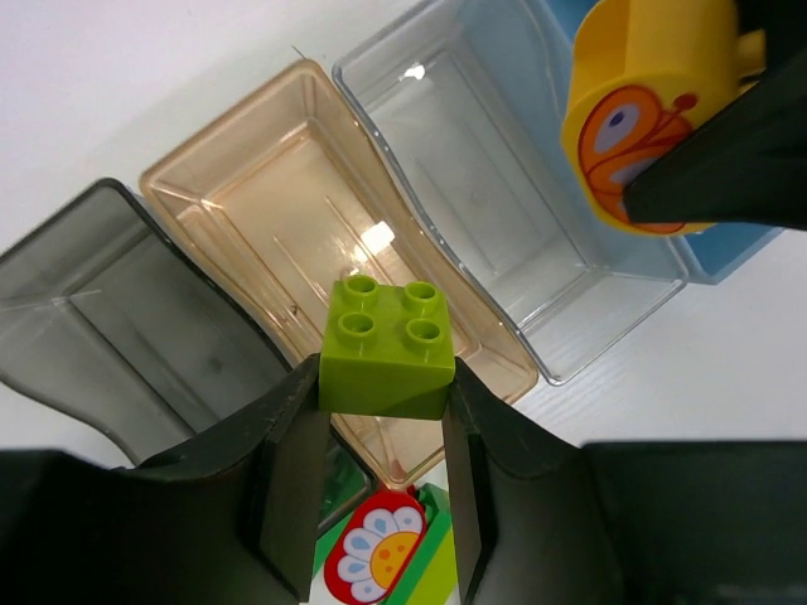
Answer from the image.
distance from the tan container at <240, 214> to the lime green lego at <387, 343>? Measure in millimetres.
Approximately 158 millimetres.

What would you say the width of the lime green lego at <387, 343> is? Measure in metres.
Looks like 0.031 metres.

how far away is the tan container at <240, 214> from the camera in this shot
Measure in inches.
The tan container at <240, 214> sits about 9.6 inches away.

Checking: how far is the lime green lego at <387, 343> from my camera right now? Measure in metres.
I'd estimate 0.118 metres.

